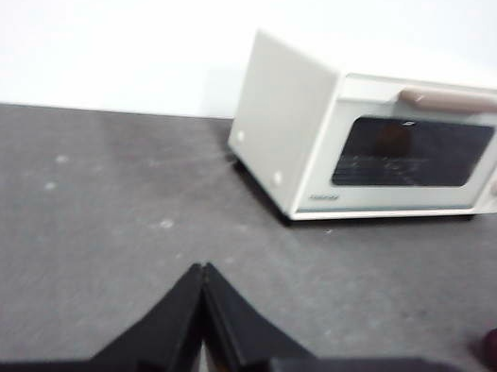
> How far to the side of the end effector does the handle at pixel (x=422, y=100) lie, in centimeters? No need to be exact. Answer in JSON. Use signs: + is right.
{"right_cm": 22}
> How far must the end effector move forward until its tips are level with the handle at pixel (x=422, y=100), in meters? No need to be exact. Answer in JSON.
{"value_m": 0.33}
